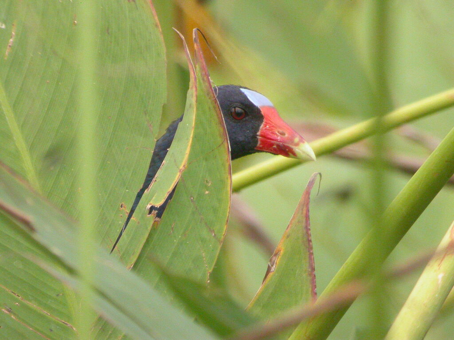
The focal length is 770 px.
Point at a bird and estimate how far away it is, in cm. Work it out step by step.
Pixel: (241, 133)
Opposite edges: (110, 251), (279, 115)
Size in the image = √((279 - 110)² + (251 - 115)²) = 217 px
Physical size ≈ 10.5 cm
Depth = focal length · physical size / size in the image = 770 · 10.5 / 217 = 37.3 cm
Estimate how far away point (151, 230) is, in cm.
22.6
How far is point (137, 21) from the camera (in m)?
0.225
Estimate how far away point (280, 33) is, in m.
0.166
